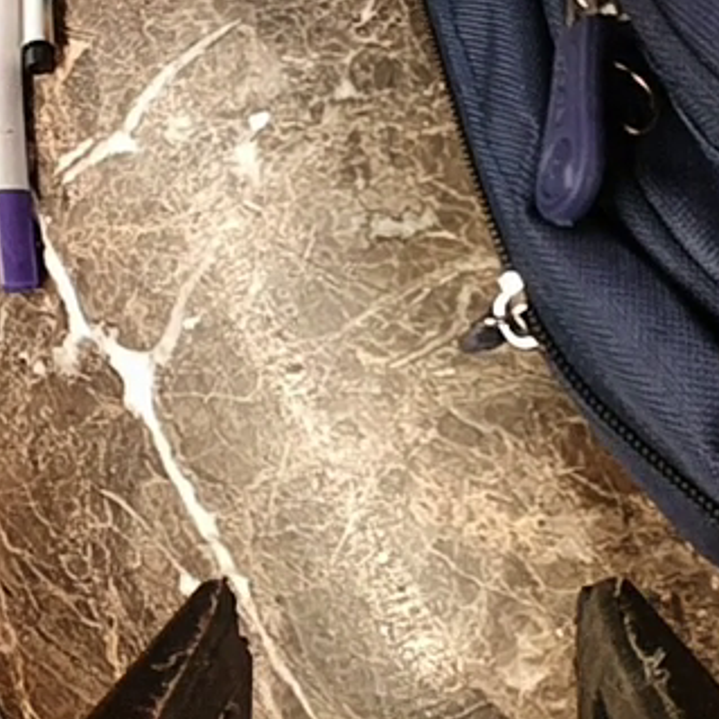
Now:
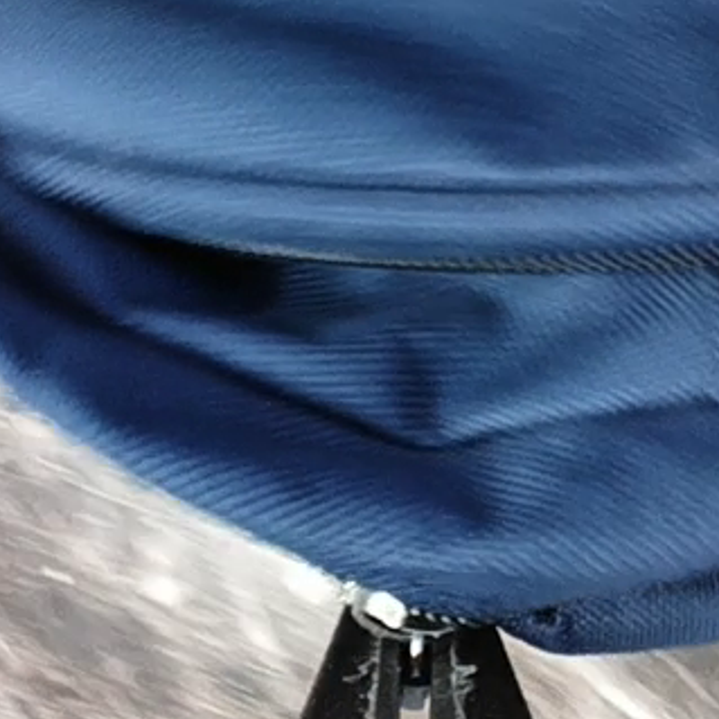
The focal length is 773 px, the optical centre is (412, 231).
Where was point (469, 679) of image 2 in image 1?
on the gripper
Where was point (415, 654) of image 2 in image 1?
on the gripper
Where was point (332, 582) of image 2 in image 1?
hidden
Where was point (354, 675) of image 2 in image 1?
on the gripper
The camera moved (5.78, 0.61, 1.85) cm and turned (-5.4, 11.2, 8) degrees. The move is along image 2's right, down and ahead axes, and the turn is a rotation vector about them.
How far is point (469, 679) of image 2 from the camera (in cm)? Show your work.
Match in image 1: it moves with the camera, so can't triangulate
Depth ≈ 6.9 cm
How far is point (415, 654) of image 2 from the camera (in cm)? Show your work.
Match in image 1: it moves with the camera, so can't triangulate
Depth ≈ 7.5 cm
